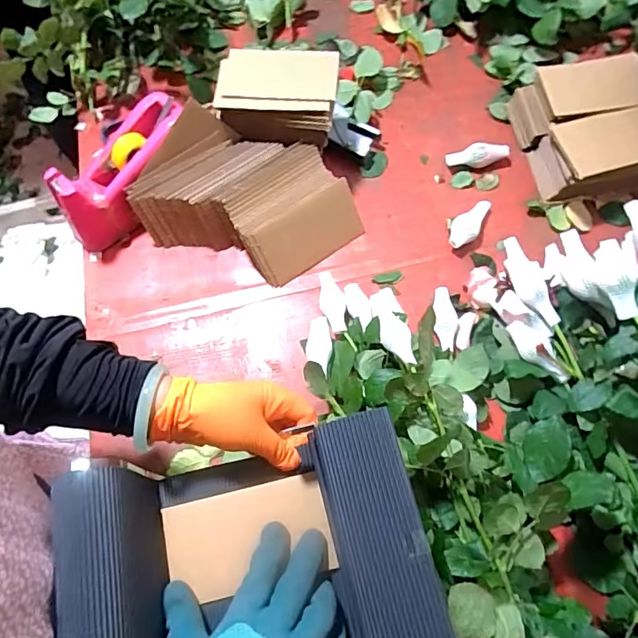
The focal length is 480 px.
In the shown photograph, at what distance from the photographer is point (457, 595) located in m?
0.358

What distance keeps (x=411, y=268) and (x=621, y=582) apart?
40.0 cm

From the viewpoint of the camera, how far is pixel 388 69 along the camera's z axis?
0.730 meters

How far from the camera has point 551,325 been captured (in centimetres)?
52.6

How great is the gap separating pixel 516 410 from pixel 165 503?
387 mm

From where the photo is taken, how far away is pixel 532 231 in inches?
25.10

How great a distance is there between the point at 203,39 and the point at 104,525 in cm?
73.2

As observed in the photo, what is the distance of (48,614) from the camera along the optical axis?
0.290 m

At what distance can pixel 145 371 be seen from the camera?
38.3 centimetres

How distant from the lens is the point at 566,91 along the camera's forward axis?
624 millimetres

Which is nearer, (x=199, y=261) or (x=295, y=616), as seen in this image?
(x=295, y=616)

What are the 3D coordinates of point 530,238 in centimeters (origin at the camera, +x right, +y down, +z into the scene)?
(27.5, -10.4, 63.1)

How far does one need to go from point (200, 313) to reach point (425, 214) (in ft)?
1.073

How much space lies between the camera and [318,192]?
0.595 meters

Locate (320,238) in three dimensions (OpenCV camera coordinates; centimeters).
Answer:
(0.2, -10.1, 60.2)

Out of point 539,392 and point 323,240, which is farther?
point 323,240

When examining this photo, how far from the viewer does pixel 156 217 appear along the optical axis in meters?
0.599

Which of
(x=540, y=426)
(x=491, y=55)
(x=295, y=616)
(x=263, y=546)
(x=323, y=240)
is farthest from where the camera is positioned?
(x=491, y=55)

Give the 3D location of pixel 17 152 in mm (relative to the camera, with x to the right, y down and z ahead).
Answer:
(-1028, -566, 1624)

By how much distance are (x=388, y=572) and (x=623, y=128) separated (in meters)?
0.591

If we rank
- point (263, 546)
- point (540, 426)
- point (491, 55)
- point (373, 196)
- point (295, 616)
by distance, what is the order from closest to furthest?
point (295, 616) < point (263, 546) < point (540, 426) < point (373, 196) < point (491, 55)

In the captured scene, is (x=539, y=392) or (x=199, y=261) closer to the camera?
(x=539, y=392)

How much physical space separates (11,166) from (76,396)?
5.247 ft
